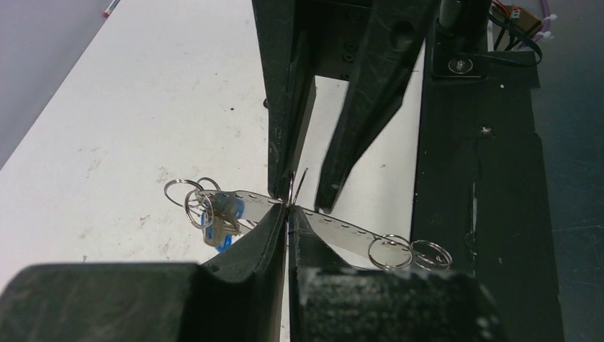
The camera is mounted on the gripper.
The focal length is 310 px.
Q: Compute the norm of the vector from the surface at [324, 119] to the surface at [429, 160]. (Unit: metres) Number only.
A: 0.151
Q: What distance separates the surface at [429, 160] from the camera (metres)? Number only.
A: 0.377
Q: Give me the depth of the surface at [324, 119]. (Unit: metres) Number only.
A: 0.442
Q: What's the depth of the surface at [136, 143] in this frame (metres)? Number only.
A: 0.506
Q: Estimate the true distance between the surface at [532, 276] and the surface at [422, 85]. (Unit: metres) Number only.
A: 0.266
Q: Which is nearest the camera out of the surface at [532, 276] and the surface at [58, 255]?
A: surface at [532, 276]
